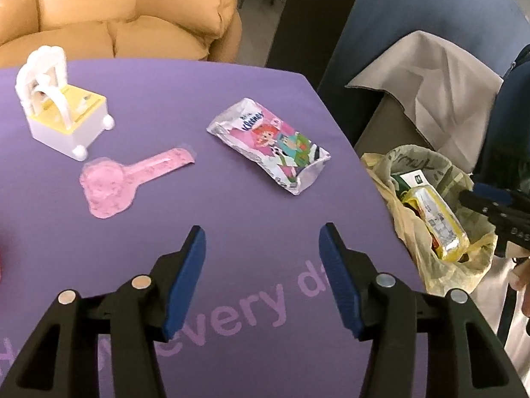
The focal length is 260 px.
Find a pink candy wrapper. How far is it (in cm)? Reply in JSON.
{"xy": [247, 127], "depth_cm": 24.1}
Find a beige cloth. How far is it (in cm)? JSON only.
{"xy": [445, 91], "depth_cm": 37.1}
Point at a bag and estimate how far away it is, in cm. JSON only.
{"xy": [440, 276], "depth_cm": 20.6}
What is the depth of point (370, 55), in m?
0.50
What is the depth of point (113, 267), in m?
0.14
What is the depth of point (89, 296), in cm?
12.1
